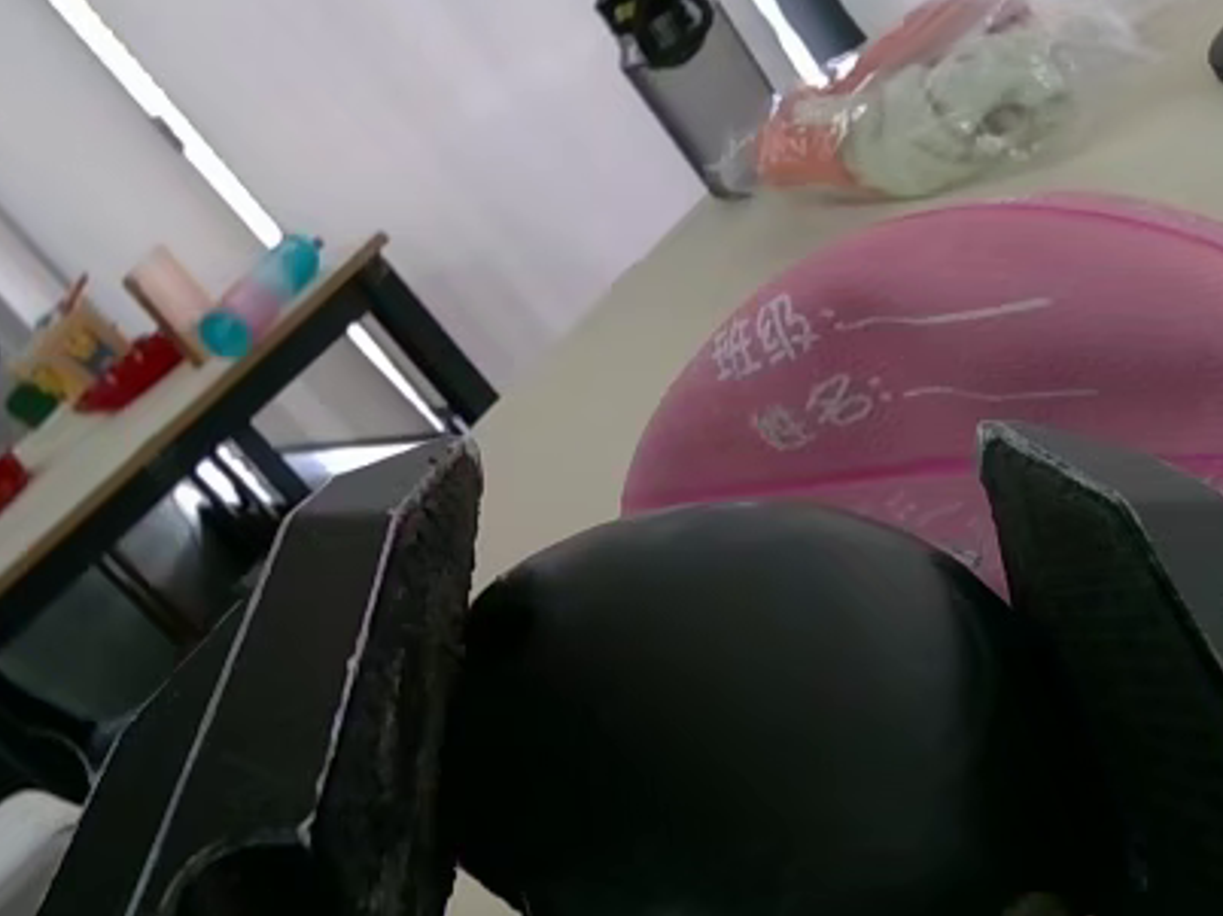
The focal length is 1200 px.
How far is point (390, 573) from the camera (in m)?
0.072
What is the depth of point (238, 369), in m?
1.457
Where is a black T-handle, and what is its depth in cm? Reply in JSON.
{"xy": [752, 789], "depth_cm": 6.8}
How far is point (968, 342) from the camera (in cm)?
23.8
